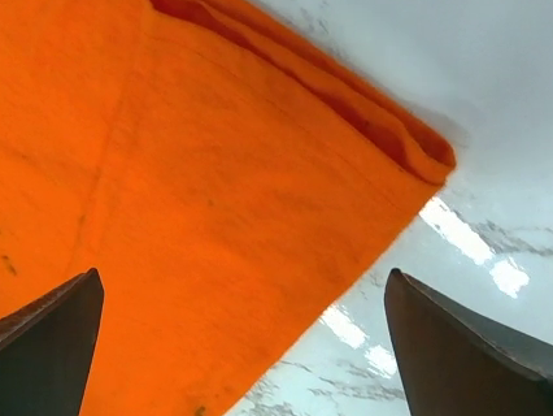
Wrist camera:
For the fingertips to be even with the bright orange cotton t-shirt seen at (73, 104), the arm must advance 117 millimetres.
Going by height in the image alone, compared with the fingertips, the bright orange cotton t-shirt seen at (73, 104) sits higher.
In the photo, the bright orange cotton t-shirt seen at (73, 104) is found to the left of the gripper.
